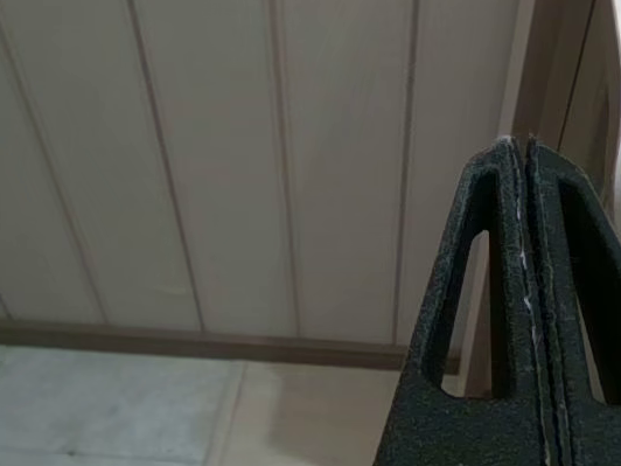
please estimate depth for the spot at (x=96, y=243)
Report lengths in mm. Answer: 997 mm.
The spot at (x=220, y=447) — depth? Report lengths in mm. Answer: 1056 mm.
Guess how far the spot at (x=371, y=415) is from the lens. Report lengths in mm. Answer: 1063 mm.
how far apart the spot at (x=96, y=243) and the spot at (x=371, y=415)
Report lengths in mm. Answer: 420 mm.
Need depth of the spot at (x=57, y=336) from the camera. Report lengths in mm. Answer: 1158 mm.
